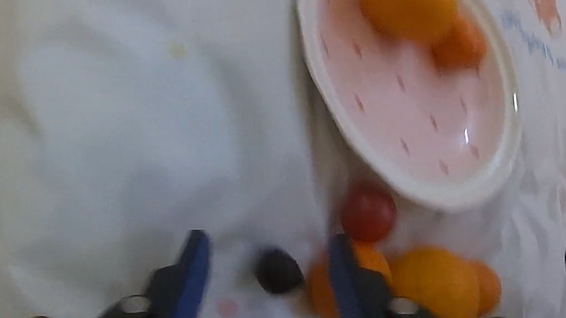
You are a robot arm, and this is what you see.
**Which side of the red cherry tomato located at (367, 213), right or left, should a spoon go if it must sit between the red cherry tomato located at (367, 213) and the dark grape located at (278, 271) in the picture?**
left

**With x increasing rightward in the image, would sorting the list [the dark grape located at (278, 271), the red cherry tomato located at (367, 213)] by ascending x leave it unchanged?**
yes

